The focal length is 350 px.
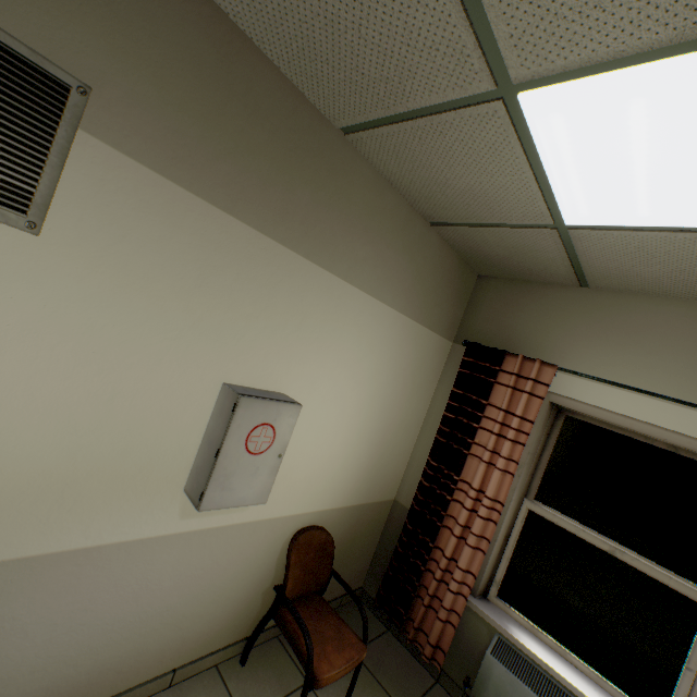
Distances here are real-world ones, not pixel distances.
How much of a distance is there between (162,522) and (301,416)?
2.96ft

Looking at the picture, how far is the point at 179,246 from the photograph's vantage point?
147cm

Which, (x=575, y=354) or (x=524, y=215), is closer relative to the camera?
(x=524, y=215)

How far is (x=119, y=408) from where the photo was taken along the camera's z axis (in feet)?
4.85

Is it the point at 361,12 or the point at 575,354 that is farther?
the point at 575,354

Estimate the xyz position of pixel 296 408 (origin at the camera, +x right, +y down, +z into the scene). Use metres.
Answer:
(-0.28, 0.33, 1.91)

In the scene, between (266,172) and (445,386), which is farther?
(445,386)

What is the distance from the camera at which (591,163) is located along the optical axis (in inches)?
56.8

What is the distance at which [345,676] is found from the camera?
8.20ft

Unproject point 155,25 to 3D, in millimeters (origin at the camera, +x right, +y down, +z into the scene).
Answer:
(-684, -1142, 1232)

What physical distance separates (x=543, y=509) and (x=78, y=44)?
3572 millimetres

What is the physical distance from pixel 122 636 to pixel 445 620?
2.19 m

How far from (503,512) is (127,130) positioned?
10.6ft

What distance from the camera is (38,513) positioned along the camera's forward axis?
1376 millimetres

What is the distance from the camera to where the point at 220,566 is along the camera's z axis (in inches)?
82.2

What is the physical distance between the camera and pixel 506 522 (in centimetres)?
273

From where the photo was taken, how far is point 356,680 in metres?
2.29

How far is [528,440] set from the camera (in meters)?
2.71

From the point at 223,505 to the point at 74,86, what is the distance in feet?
5.78

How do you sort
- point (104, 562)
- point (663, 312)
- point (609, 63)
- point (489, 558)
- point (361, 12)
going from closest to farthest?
point (609, 63) → point (361, 12) → point (104, 562) → point (663, 312) → point (489, 558)

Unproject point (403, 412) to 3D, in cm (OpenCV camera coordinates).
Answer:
(48, 56, 306)

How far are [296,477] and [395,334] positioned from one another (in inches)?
49.4

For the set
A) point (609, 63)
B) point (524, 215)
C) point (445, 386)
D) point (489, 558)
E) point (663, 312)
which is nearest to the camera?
point (609, 63)
